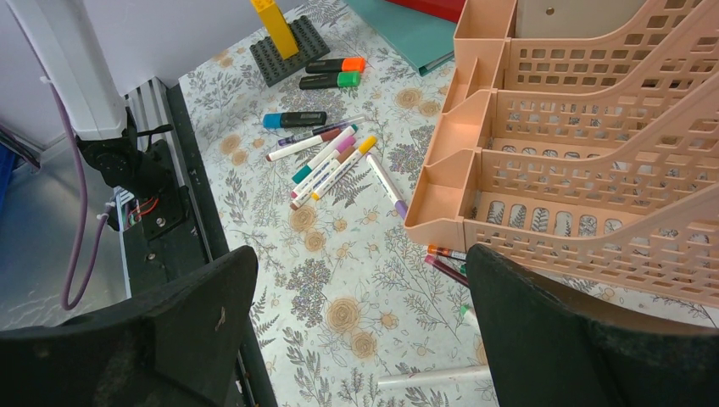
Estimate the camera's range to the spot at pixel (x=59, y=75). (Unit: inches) The camera is 15.9 in from the spot at pixel (x=59, y=75).
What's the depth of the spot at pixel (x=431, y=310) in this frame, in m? Somewhere near 0.400 m.
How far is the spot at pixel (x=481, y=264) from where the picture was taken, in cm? About 13.0 cm.
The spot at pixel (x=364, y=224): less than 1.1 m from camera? yes
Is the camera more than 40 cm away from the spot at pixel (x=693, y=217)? no
